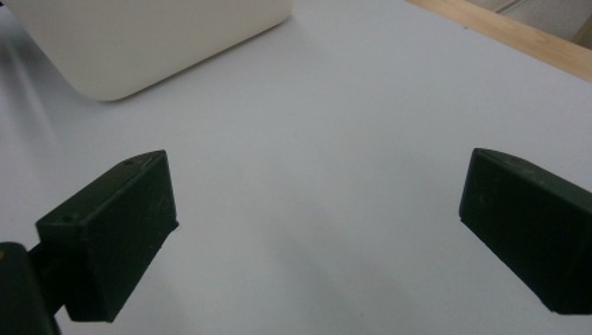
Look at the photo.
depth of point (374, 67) 29.3 cm
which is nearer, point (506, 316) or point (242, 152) point (506, 316)
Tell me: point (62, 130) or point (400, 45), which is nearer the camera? point (62, 130)
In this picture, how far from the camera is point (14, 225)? 20.4 cm
